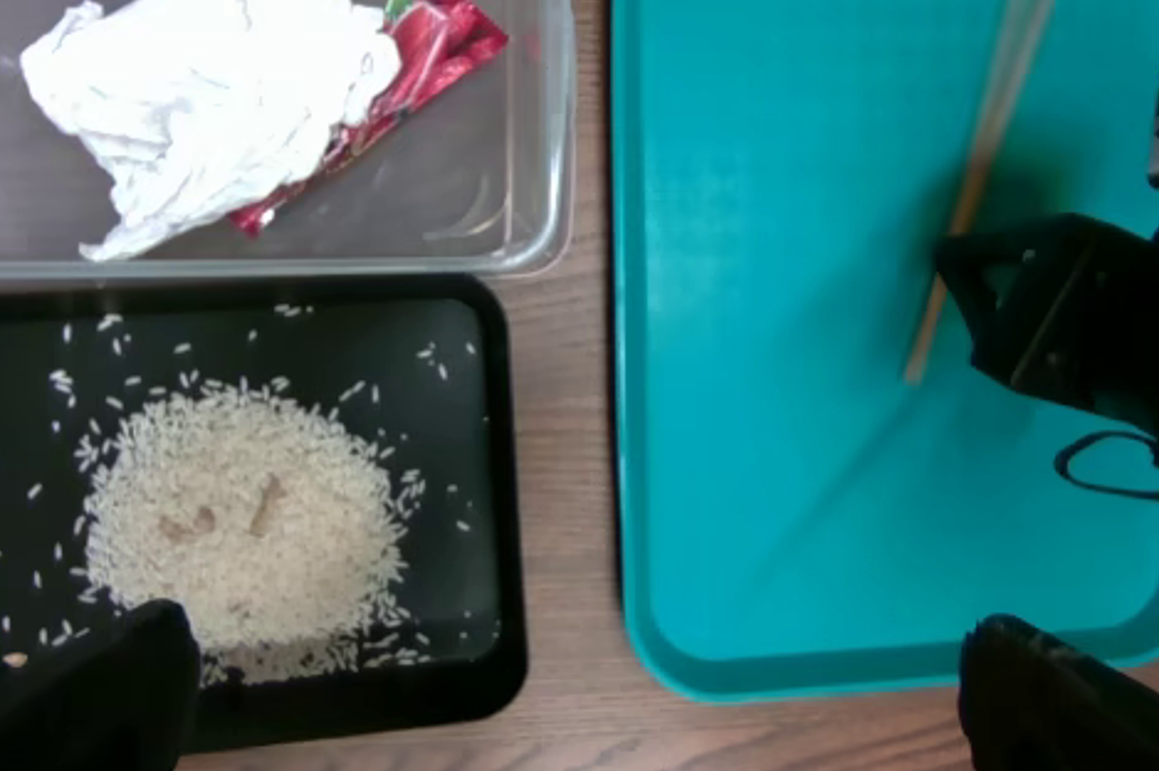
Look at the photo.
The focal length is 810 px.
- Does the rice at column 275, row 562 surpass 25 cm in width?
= no
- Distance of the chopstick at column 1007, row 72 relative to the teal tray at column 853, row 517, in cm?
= 22.8
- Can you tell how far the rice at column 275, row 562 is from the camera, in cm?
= 35.4
